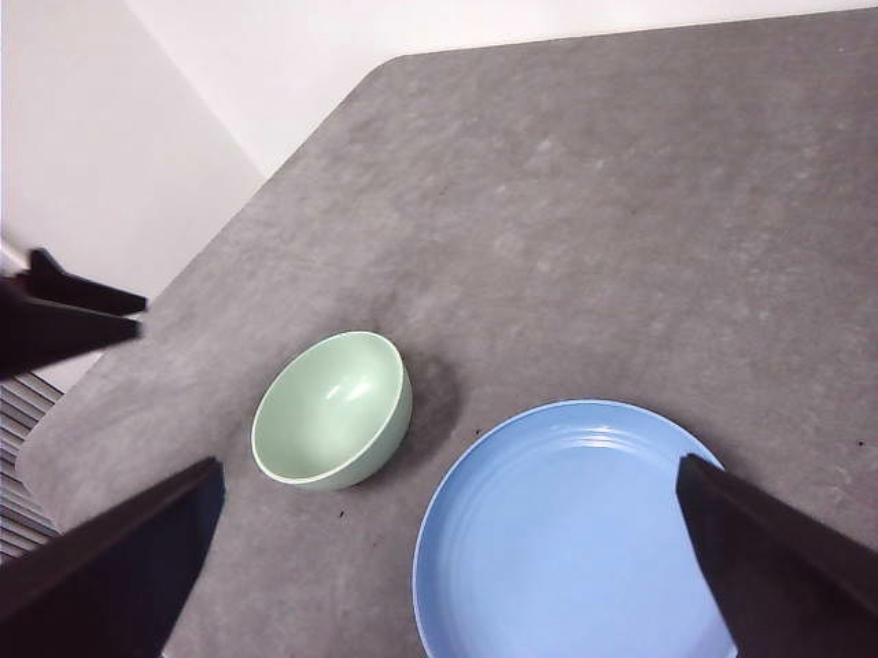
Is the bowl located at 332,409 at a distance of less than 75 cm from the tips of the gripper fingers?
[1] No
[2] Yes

2

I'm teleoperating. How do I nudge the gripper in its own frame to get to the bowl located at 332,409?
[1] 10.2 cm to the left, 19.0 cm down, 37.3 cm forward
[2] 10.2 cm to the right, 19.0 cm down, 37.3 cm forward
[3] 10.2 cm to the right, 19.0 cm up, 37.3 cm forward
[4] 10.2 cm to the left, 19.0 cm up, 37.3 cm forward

1

